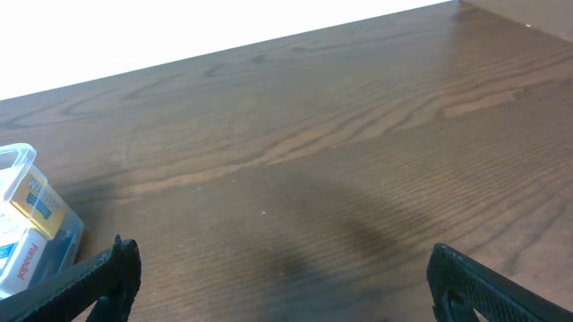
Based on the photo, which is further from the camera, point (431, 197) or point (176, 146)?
point (176, 146)

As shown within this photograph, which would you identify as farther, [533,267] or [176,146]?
[176,146]

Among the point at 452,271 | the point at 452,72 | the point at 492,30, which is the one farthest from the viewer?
the point at 492,30

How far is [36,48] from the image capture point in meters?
0.480

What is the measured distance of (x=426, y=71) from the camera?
426 mm

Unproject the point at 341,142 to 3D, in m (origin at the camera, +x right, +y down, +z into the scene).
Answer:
(0.067, -0.020, 0.338)

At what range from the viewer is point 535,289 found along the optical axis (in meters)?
0.205

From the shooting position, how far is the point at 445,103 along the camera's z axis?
0.367m

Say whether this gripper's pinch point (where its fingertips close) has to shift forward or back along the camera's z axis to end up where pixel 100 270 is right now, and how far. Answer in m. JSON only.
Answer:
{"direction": "back", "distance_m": 0.020}

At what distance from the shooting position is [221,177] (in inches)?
12.61

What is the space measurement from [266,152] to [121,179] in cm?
17.3

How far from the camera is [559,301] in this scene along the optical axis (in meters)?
0.198

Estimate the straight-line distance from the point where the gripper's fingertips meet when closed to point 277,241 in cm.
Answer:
16.6

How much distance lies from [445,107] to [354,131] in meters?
0.122

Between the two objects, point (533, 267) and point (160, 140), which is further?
point (160, 140)

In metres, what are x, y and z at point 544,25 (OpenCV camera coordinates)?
(0.426, -0.219, 0.471)

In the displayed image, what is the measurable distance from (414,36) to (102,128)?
53.4 cm

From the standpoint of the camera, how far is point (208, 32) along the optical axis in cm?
53.8

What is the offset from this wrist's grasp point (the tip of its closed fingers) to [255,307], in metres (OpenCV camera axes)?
(-0.021, 0.077, 0.124)

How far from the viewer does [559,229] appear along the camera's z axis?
0.765ft

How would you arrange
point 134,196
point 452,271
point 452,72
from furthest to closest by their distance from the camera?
point 452,72, point 134,196, point 452,271

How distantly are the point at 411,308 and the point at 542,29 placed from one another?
0.535 meters

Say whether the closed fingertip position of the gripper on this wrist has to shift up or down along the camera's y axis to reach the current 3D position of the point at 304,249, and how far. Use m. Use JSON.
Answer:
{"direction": "down", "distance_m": 0.042}

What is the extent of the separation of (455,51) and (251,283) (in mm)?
465

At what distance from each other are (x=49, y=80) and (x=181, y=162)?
379 mm

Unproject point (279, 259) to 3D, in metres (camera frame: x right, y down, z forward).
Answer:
(-0.003, 0.084, 0.244)

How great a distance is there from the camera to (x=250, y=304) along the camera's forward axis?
0.221m
